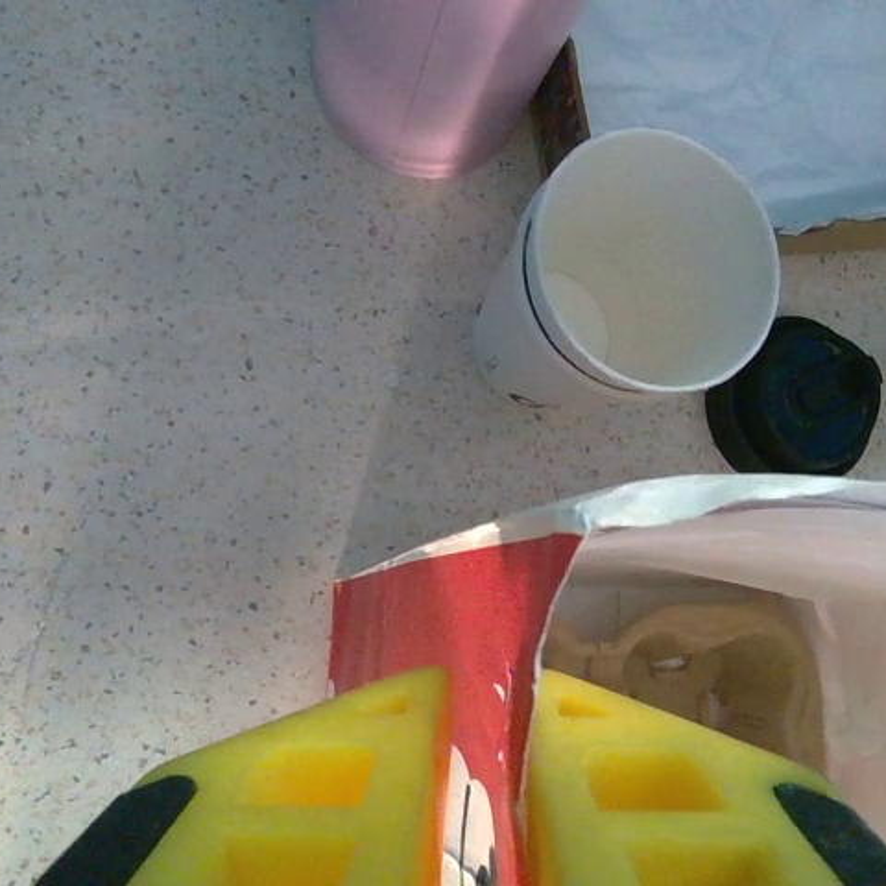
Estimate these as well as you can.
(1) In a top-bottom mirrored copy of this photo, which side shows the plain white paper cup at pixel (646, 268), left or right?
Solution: Right.
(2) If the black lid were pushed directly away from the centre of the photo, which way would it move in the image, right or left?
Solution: Right.
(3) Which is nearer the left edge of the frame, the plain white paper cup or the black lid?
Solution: The plain white paper cup.
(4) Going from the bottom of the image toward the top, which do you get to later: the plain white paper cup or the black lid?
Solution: The plain white paper cup.
